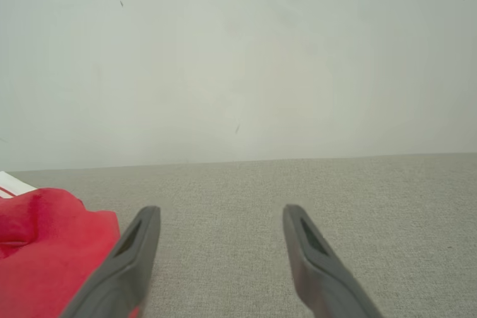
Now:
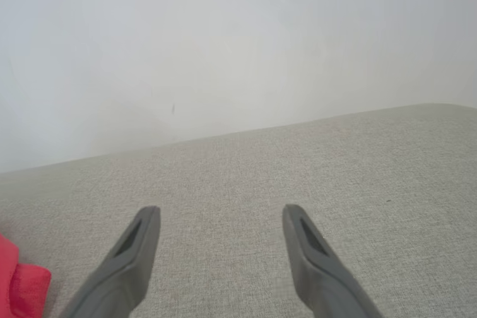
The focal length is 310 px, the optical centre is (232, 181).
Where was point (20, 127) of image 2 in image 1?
[101, 128]
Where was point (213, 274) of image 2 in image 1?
[289, 290]
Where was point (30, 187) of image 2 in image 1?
[118, 186]
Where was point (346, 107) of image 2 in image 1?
[405, 145]
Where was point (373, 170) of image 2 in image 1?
[435, 216]
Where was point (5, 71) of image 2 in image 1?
[97, 79]
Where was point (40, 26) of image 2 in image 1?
[135, 43]
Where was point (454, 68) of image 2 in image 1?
out of view
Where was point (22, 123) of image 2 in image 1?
[103, 125]
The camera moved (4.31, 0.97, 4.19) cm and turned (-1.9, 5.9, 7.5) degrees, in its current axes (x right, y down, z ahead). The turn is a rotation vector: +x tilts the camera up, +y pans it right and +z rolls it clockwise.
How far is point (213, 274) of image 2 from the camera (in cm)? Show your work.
Same point in image 1: (289, 290)
Lens distortion: small
Without the rotation = (289, 290) rotated by (1.9, -5.9, -7.5) degrees = (269, 271)
Disparity in x = 269 - 213 = 56 px
Pixels from centre = 269 - 232 = 37 px
Depth = (focal length × move right - pixels from centre × move ahead) / disparity = (310 × 4.31 - 37 × 4.19) / 56 = (1336.1 - 155.03) / 56 = 1181.07 / 56 = 21.1 cm
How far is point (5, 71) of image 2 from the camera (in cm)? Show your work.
Same point in image 1: (97, 79)
Lens distortion: too large to triangulate
Depth by eye ≈ 51.5 cm
